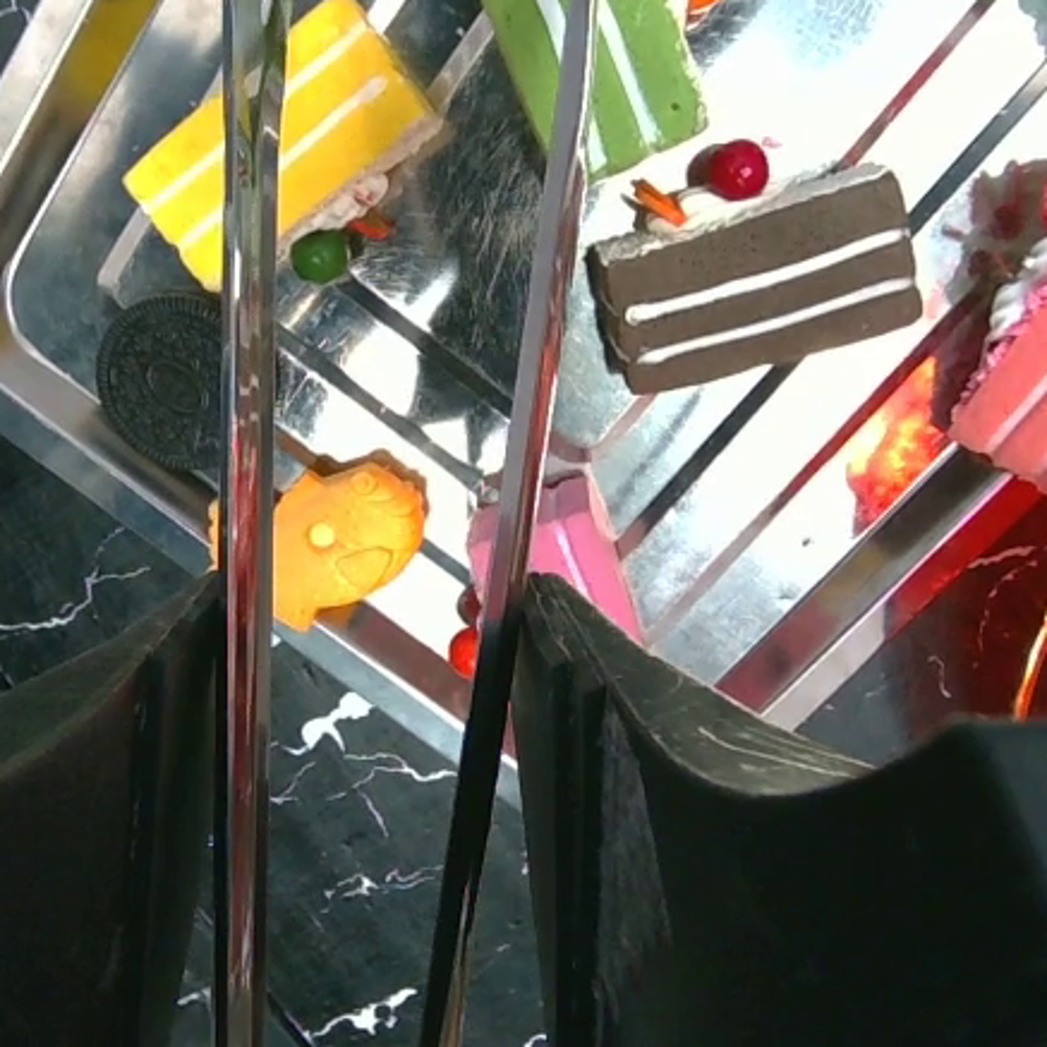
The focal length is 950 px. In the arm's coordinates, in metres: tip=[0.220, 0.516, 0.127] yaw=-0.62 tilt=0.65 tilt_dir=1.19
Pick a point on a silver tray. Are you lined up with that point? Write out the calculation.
Silver tray: pixel (890, 29)
Going straight down, the gripper lands at: (452, 449)
Offset right in the picture ≈ 0.096 m
Offset up in the picture ≈ 0.099 m
Picture right, in the arm's axes = (cos(yaw), sin(yaw)) = (cos(-0.62), sin(-0.62)) = (0.814, -0.581)
Picture up, in the arm's axes = (-sin(yaw), cos(yaw)) = (0.581, 0.814)
Move = offset right × picture right + offset up × picture up = 0.096 × (0.814, -0.581) + 0.099 × (0.581, 0.814) = (0.136, 0.025) m
Target = tip + move = (0.220, 0.516) + (0.136, 0.025) = (0.356, 0.541) m
Distance to move = √(0.136² + 0.025²) = 0.138 m
Lined up (within 0.02 m)? 0.138 ≥ 0.02, so no
